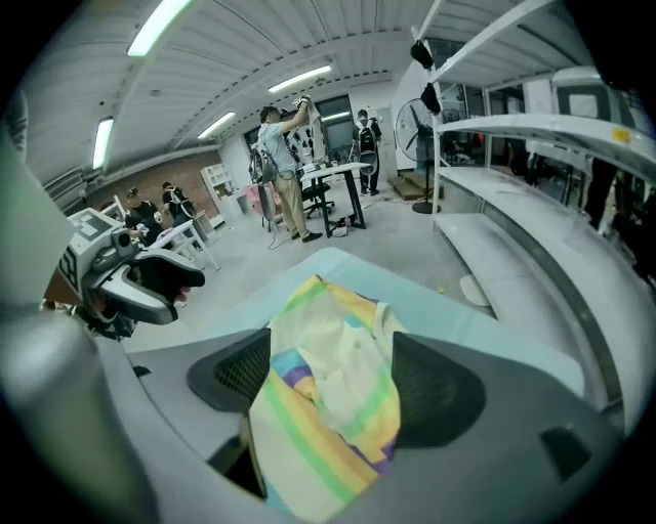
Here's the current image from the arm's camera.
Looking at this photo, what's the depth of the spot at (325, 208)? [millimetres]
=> It's 1768mm away.
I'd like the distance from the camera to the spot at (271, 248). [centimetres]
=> About 208.8cm.
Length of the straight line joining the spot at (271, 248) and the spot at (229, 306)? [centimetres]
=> Roughly 98.3cm.
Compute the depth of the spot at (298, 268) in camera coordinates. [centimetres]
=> Depth: 38.8cm.
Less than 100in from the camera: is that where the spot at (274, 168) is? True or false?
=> True.
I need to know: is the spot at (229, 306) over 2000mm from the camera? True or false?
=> False.
